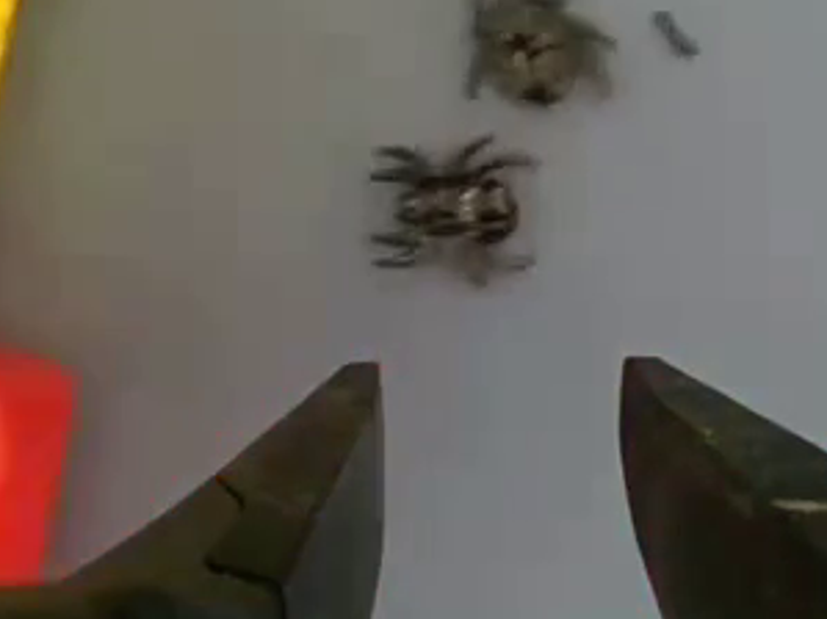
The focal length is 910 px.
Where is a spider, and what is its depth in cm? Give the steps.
Pixel: (540, 48)
Edge pixels: (470, 22), (594, 25)
Size in pixels = sqrt((594 - 470)^2 + (25 - 22)^2) = 124 px
True size: about 2.3 cm
Depth = focal length * true size / size in pixels = 910 * 2.3 / 124 = 16.9 cm
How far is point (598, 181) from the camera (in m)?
0.169
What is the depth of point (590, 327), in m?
0.171
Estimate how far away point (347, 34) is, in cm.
17.1
